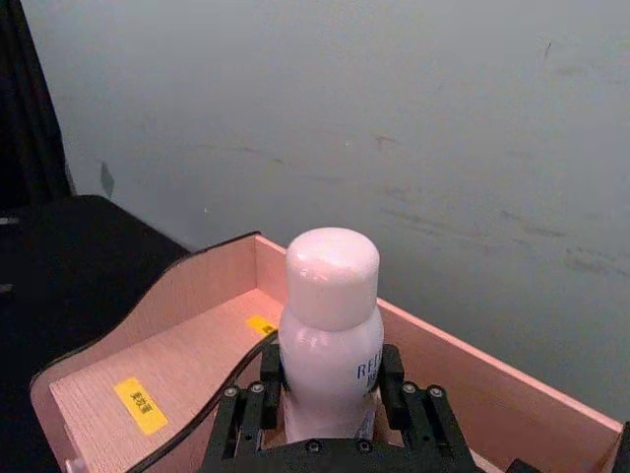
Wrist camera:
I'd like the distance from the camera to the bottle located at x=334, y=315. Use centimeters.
I'd say 12.6cm.
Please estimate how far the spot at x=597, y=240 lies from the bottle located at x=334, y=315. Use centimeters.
The distance is about 20.3cm.
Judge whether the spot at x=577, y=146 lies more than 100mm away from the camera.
yes
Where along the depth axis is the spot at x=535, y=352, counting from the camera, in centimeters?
Approximately 28.7cm.
